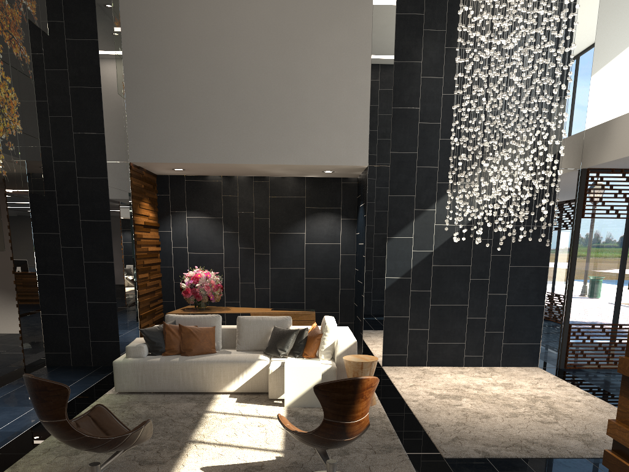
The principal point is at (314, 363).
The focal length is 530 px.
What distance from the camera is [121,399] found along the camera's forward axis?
6032 mm

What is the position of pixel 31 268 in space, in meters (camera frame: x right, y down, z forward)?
(-3.94, -1.31, 7.36)

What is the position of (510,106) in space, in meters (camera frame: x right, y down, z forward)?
(2.18, -2.86, 5.89)

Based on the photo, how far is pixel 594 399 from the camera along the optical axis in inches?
244

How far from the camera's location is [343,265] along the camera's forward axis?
874 centimetres

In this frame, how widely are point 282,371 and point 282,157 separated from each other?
3110mm

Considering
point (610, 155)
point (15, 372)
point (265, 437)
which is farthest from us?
point (15, 372)

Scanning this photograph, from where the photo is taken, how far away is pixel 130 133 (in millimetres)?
7011

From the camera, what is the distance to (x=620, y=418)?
1512mm

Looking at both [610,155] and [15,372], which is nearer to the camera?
[610,155]

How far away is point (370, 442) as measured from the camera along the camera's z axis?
15.7ft

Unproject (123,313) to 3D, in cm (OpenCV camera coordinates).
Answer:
(-272, -71, 752)

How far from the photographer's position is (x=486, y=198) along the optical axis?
6.26 metres

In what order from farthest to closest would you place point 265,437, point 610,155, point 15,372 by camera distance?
point 15,372 > point 610,155 > point 265,437

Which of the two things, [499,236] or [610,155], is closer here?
[610,155]

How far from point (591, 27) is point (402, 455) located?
636 cm

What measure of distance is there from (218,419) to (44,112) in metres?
4.89

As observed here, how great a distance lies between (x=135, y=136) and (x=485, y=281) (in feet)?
17.0

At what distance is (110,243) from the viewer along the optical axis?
7312mm

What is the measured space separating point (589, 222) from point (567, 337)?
1.64 metres

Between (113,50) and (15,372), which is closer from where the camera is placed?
(113,50)

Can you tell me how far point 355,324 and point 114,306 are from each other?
3.71 meters

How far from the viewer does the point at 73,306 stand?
7.49 metres
